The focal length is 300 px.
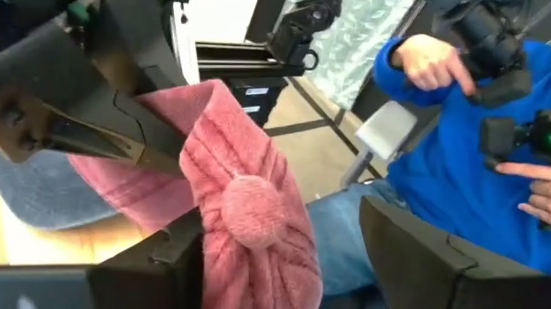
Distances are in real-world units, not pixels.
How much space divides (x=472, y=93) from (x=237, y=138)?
0.531 m

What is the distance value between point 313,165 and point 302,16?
1.421 m

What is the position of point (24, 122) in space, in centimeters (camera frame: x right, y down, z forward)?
(-8.2, -1.0, 9.6)

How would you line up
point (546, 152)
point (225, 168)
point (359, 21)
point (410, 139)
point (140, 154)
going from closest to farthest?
1. point (225, 168)
2. point (140, 154)
3. point (546, 152)
4. point (410, 139)
5. point (359, 21)

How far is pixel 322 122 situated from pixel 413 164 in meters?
1.613

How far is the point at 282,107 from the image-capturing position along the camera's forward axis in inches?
87.68

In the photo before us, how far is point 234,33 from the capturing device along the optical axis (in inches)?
90.06

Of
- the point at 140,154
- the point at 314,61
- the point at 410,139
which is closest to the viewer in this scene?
the point at 140,154

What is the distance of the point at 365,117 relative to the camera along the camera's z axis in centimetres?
237.3

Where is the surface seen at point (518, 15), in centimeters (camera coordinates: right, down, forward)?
(35.1, -20.1, 42.5)

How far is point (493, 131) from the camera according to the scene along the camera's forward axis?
0.452 m

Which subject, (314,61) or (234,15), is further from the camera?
(234,15)

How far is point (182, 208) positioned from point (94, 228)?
172 millimetres

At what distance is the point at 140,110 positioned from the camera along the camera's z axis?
10.1 centimetres

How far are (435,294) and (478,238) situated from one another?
2.128ft

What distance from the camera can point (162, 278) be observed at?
2.14 inches

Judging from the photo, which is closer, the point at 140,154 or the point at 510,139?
the point at 140,154

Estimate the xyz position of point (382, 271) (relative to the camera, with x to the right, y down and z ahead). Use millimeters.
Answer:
(32, 35, 89)

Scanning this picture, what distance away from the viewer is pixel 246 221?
7.4 cm

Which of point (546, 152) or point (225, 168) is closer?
point (225, 168)

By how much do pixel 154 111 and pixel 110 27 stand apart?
3.2cm

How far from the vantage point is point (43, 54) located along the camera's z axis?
0.082 metres

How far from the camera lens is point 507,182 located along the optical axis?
585 mm
